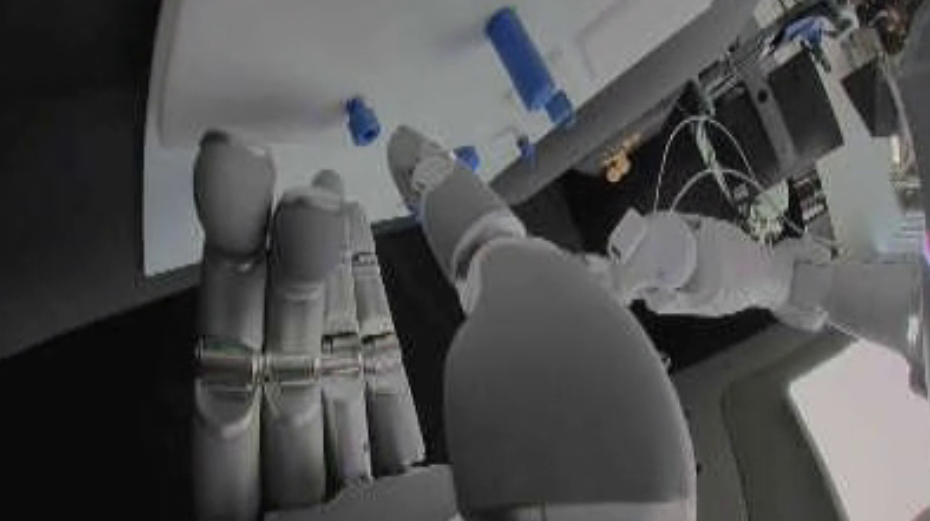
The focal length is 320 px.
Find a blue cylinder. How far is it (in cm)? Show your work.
Pixel: (529, 76)
Edge pixels: (496, 12), (545, 103)
Span in the image = √((545 - 496)² + (103 - 12)²) = 103 px
Actual span ≈ 4.1 cm
Distance = focal length × actual span / span in the image = 320 × 4.1 / 103 = 12.7 cm
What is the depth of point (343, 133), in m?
0.15
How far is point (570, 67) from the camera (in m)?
0.22
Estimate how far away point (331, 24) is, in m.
0.09
